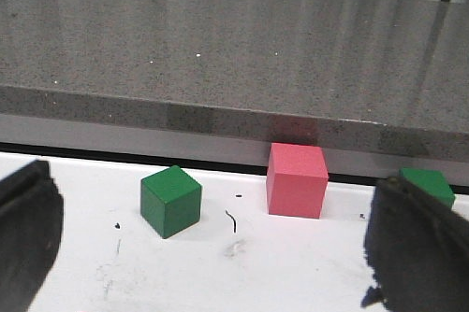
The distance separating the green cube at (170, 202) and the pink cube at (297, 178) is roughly 140 mm.
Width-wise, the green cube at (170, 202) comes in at 76 mm.
